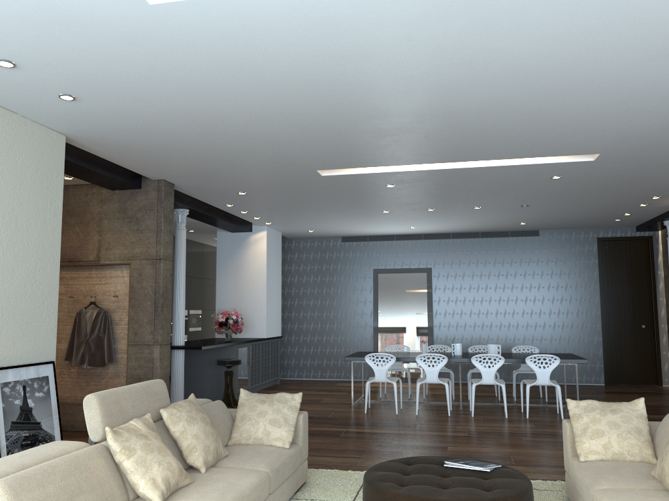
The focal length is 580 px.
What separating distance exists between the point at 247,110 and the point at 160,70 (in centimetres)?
91

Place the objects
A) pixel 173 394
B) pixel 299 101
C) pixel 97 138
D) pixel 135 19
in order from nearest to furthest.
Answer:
pixel 135 19
pixel 299 101
pixel 97 138
pixel 173 394

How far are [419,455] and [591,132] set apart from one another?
11.3ft

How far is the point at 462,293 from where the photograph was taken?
11647 millimetres

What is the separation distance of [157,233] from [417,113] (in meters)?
3.66

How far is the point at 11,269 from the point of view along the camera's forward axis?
179 inches

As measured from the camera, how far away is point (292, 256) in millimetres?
12474

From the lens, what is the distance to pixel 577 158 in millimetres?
6255

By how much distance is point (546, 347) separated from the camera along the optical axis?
11212 millimetres

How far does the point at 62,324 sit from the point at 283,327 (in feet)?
18.7

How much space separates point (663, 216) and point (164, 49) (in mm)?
8907

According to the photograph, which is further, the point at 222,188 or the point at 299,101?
the point at 222,188

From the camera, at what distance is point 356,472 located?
4.96 meters

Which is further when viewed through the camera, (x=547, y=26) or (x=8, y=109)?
(x=8, y=109)

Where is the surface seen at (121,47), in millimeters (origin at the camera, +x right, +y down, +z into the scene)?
(-1290, -1235, 3515)

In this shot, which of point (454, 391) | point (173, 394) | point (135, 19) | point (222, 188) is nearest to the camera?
point (135, 19)

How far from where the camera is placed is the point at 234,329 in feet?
31.9

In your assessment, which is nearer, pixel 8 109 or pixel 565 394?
pixel 8 109

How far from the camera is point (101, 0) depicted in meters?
3.00

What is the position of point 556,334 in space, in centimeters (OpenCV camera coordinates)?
(430, 163, 1119)

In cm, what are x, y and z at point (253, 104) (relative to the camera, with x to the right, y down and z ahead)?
(-62, -113, 448)

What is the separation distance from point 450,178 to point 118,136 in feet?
12.4

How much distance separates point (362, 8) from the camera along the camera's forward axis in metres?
3.08
